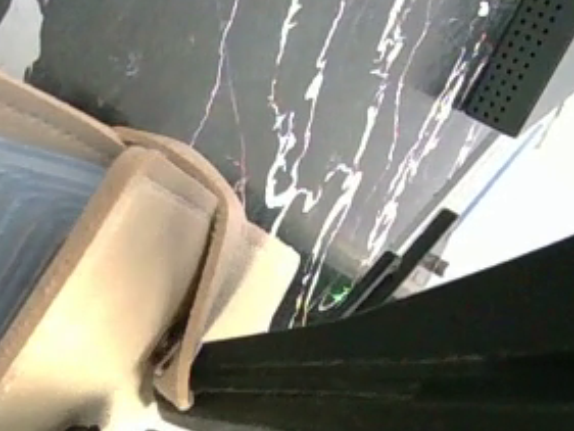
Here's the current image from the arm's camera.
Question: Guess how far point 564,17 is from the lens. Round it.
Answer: About 15 in

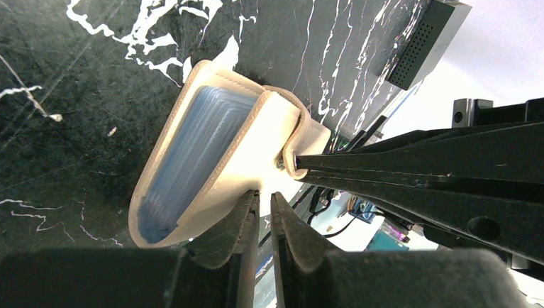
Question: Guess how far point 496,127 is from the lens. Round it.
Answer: About 5 in

